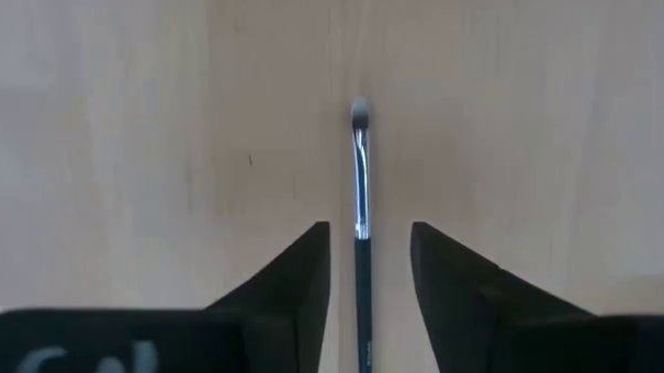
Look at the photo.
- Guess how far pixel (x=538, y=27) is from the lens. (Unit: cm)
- Roughly 12.6 cm from the viewpoint.
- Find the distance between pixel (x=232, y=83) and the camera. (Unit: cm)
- Approximately 12.8 cm.
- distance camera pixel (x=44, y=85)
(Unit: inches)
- 5.0 in or so.
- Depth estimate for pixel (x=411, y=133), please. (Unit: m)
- The camera is 0.133 m from pixel (x=411, y=133).
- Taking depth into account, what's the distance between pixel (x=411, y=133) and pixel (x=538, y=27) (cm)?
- Around 5.8 cm, point to point.
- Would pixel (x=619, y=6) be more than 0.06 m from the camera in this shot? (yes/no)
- Yes
